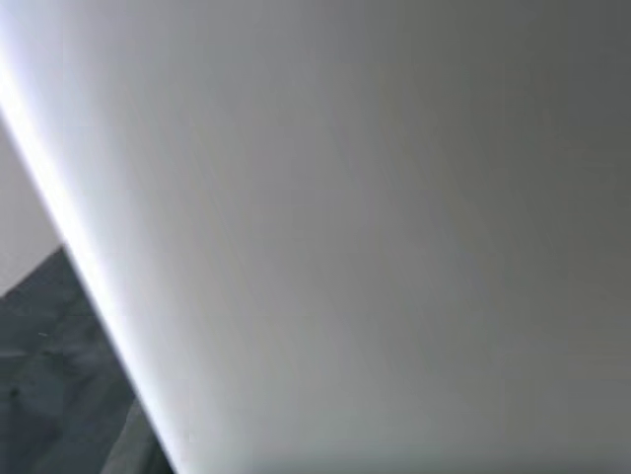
pixel (224, 379) depth from viewpoint (millimeters) = 87
pixel (617, 209) depth (millimeters) = 61
pixel (252, 286) camera range (millimeters) = 78
pixel (12, 79) observed depth (millimeters) = 70
d(pixel (381, 276), pixel (617, 209)) (millimeters) = 39
pixel (278, 44) distance to camera (millimeters) = 60
pixel (381, 276) distance from lens (millimeters) = 73
